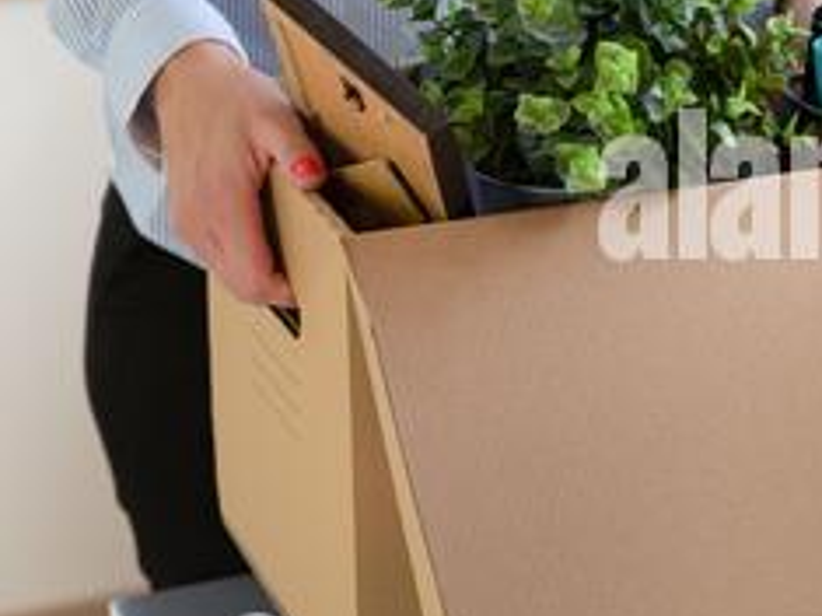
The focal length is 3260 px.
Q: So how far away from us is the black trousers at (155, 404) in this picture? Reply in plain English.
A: I'd say 2.2 meters.
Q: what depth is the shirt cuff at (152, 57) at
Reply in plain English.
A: That's 1.8 meters.
